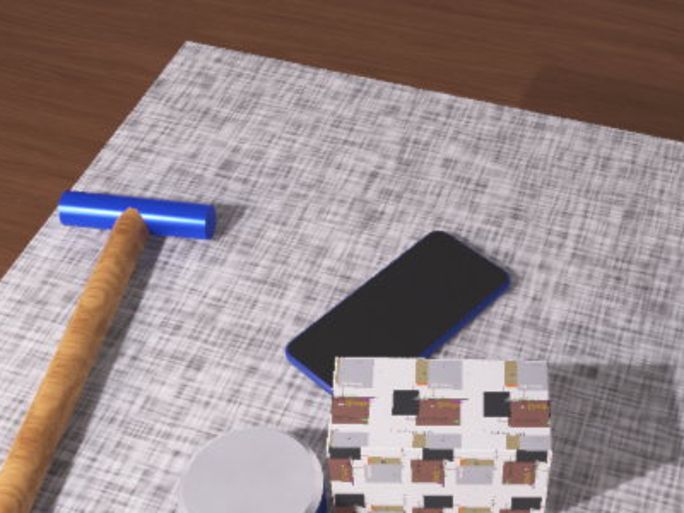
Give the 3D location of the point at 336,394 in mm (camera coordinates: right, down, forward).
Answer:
(-3, 79, 650)

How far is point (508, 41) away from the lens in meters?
2.01

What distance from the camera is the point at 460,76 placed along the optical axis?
6.385 ft

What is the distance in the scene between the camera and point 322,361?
751mm

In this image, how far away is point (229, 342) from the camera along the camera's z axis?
2.553 ft

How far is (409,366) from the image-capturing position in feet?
2.16

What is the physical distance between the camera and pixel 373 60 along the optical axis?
1.99 metres

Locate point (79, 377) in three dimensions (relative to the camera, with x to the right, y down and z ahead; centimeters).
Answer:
(-16.9, 7.8, 74.3)

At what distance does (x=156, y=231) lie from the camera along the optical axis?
83.9 centimetres

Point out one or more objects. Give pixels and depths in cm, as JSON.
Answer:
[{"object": "can", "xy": [252, 500], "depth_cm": 65.2}, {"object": "phone", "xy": [402, 308], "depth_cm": 77.8}, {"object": "box", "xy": [440, 438], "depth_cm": 62.4}]

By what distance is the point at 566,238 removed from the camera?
0.82m
